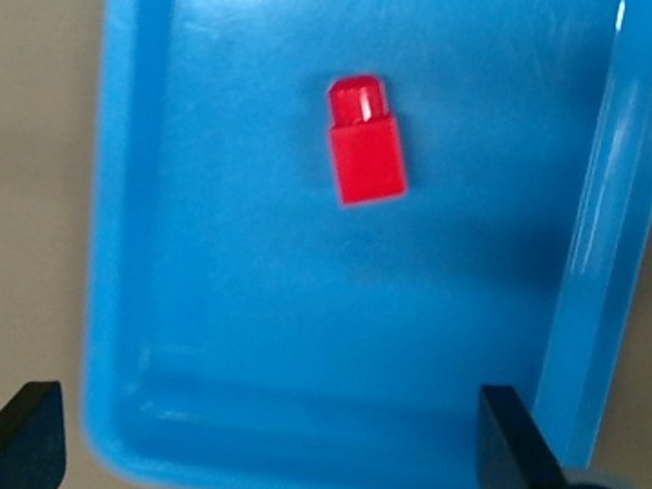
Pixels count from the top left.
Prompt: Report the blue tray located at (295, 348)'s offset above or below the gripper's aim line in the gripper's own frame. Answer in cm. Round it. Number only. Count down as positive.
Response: 6

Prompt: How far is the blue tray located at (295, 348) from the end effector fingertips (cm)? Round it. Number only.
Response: 22

